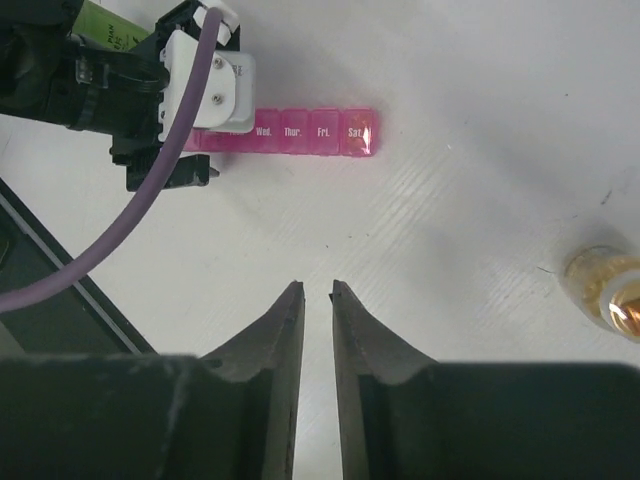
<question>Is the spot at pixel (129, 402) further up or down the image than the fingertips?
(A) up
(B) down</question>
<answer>B</answer>
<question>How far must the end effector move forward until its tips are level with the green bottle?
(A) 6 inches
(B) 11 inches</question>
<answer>B</answer>
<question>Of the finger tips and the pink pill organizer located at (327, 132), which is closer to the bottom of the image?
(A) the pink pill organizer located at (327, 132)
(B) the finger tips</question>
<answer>B</answer>
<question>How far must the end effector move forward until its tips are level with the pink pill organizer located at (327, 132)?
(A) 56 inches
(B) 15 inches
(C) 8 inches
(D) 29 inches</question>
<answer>C</answer>
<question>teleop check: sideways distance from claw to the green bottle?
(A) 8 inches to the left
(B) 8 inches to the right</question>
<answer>A</answer>
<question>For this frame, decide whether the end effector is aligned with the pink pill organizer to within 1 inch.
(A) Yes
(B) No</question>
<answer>B</answer>
